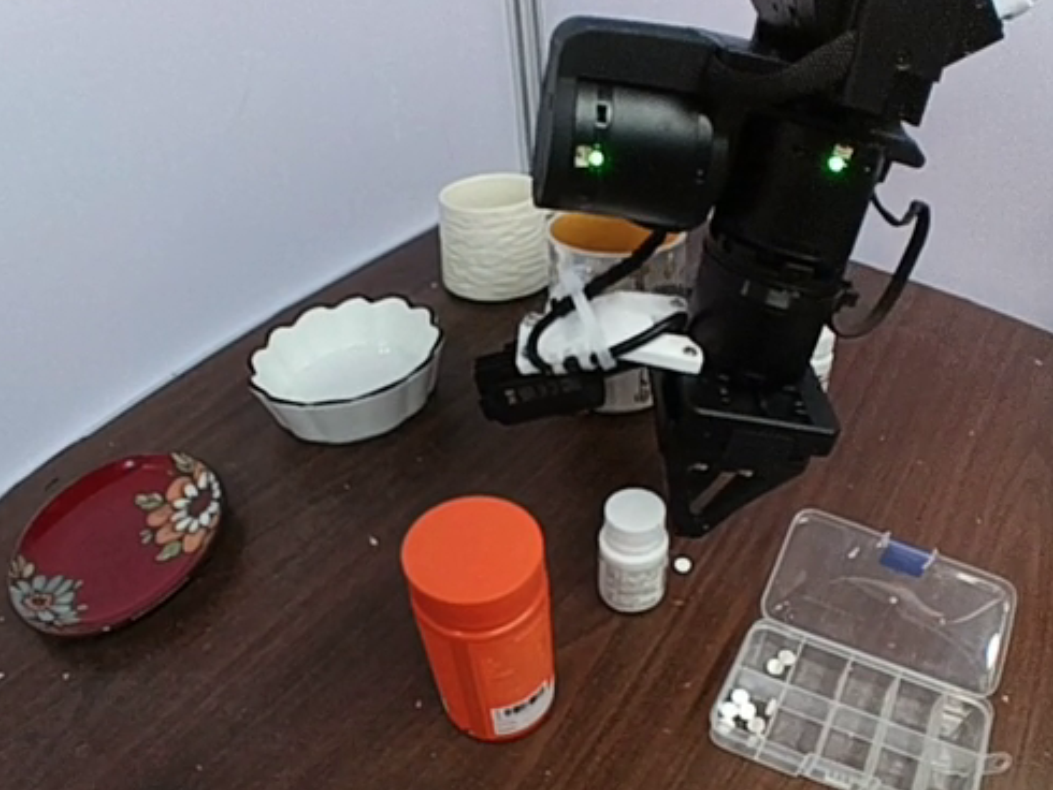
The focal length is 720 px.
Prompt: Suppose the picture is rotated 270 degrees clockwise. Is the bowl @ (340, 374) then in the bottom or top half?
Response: bottom

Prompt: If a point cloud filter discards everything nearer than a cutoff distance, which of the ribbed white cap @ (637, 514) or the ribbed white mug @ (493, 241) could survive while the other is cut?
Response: the ribbed white mug

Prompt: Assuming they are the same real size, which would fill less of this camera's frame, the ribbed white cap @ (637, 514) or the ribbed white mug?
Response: the ribbed white mug

